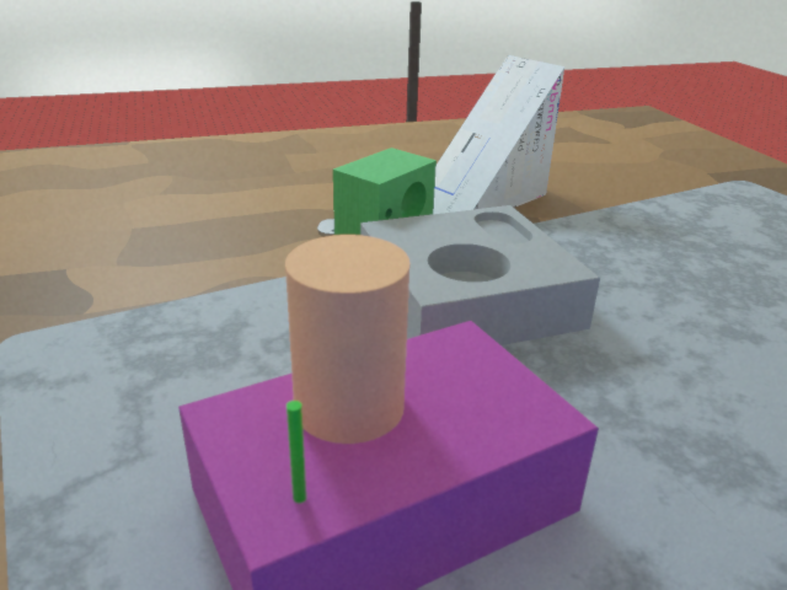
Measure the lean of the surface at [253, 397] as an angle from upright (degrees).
90°
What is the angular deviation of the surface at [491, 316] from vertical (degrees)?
0°
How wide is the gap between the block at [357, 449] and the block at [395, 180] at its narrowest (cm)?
15.0 cm
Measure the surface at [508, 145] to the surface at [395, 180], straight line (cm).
12.7 cm
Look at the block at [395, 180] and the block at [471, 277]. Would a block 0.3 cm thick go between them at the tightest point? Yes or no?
yes
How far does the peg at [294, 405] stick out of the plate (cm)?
3.9 cm
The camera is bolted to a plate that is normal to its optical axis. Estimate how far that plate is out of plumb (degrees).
30°
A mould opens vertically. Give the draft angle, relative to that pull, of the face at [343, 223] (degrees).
0°
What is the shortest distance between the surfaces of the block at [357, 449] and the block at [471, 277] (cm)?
3.5 cm
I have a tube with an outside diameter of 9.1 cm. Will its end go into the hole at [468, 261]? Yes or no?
no
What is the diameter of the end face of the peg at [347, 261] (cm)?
4.3 cm
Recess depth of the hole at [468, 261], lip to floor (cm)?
1.9 cm
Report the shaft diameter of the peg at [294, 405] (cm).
0.5 cm
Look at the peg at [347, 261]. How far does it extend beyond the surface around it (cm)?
6.4 cm
